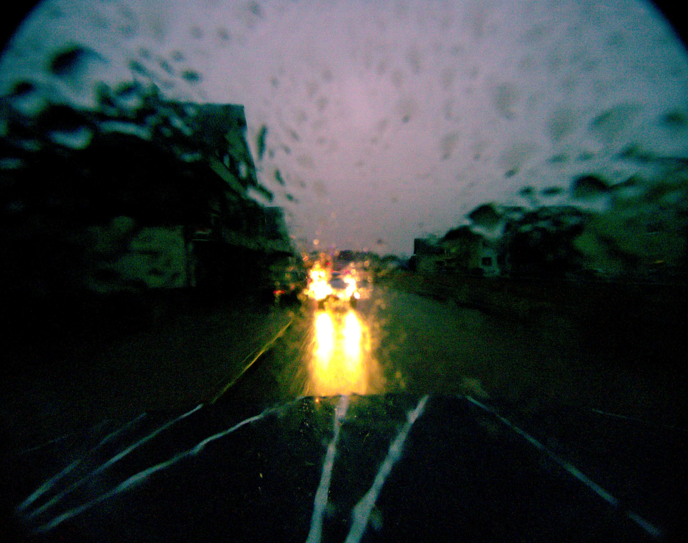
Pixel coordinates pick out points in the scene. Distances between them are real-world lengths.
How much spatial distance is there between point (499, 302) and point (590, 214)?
2339 cm

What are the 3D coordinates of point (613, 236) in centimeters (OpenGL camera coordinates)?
(2324, 323, -2097)

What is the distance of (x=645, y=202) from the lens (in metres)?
18.8

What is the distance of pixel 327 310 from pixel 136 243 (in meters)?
8.29

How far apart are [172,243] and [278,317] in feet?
18.3

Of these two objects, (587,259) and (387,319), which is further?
(587,259)

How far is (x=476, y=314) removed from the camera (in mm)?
8457

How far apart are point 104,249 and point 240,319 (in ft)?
21.9

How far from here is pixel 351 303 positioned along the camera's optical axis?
1174 cm

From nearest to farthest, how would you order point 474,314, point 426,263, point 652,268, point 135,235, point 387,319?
point 387,319
point 474,314
point 135,235
point 652,268
point 426,263

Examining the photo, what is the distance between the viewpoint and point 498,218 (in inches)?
1404

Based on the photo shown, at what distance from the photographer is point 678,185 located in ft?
55.8

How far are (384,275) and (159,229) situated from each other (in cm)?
2055

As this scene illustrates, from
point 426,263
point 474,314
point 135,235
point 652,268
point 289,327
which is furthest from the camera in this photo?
point 426,263

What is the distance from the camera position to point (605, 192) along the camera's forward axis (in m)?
22.8

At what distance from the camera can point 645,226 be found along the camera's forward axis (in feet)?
61.8

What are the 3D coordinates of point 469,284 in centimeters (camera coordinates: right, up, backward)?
(568, -48, -1109)

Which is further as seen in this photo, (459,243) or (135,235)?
(459,243)

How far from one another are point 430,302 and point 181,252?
36.7 ft

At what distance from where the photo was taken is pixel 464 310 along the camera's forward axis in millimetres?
9378

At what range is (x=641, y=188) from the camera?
1897cm

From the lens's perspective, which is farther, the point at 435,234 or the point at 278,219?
the point at 435,234

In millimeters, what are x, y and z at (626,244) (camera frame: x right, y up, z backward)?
(23303, 2505, -20016)
